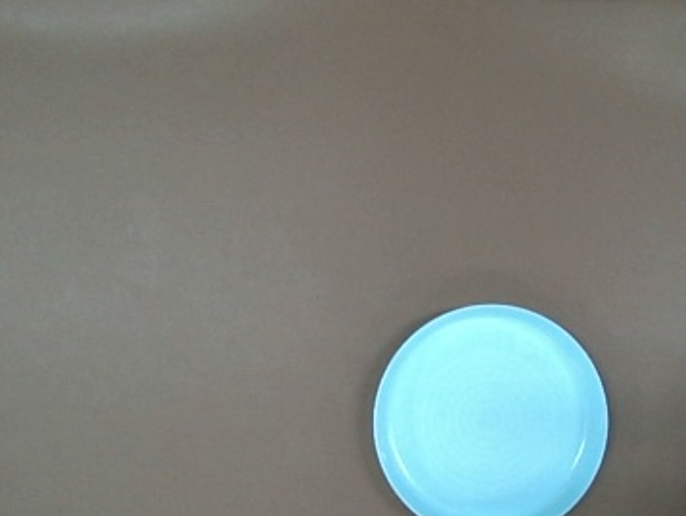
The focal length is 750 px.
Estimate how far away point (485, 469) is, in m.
0.598
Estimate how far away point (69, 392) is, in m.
0.589
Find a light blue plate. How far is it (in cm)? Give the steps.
Position in the image: (491, 405)
Opposite edges: (374, 422), (606, 422)
Span in the image = 606 - 374 = 232 px
Actual span ≈ 18.5 cm
Depth = focal length × actual span / span in the image = 750 × 18.5 / 232 = 59.8 cm
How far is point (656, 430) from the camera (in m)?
0.611
